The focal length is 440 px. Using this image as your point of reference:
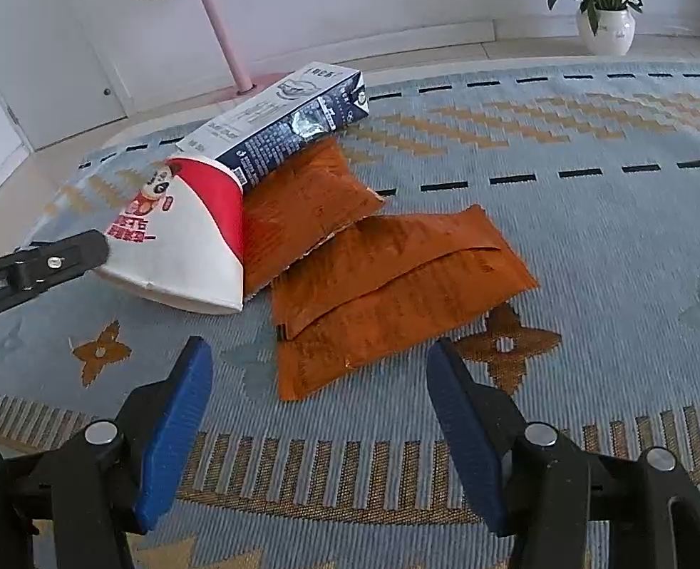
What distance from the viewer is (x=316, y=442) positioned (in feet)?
0.511

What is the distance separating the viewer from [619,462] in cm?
7.4

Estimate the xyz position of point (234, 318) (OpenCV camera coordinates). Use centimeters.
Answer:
(-5.5, 1.7, 20.7)

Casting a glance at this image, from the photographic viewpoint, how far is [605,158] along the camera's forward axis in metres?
0.218

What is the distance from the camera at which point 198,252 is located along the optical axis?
0.198m

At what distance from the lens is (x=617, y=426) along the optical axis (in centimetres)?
12.9

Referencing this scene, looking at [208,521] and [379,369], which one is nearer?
[208,521]

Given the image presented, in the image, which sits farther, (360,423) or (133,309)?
(133,309)

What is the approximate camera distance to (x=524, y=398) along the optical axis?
147mm

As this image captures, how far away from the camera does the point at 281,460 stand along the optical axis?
0.503 feet

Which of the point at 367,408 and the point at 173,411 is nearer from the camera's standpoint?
the point at 173,411

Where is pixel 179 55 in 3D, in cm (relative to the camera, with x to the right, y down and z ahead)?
(-67.3, -90.0, 147.5)

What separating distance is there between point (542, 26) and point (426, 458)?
62.66 inches

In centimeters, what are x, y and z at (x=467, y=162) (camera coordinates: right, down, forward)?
(7.0, -7.0, 24.5)

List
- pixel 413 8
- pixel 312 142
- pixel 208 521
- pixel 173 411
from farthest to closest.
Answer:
1. pixel 413 8
2. pixel 312 142
3. pixel 208 521
4. pixel 173 411

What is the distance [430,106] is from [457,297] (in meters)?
0.186

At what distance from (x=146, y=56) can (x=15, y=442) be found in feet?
5.829

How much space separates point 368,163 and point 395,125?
49 mm

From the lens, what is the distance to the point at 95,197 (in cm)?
33.2

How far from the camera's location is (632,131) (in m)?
0.228

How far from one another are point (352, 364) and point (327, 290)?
3.7cm

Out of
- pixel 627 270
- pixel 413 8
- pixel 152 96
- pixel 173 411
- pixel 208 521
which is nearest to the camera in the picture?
pixel 173 411

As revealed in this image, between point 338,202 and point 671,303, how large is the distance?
0.542ft
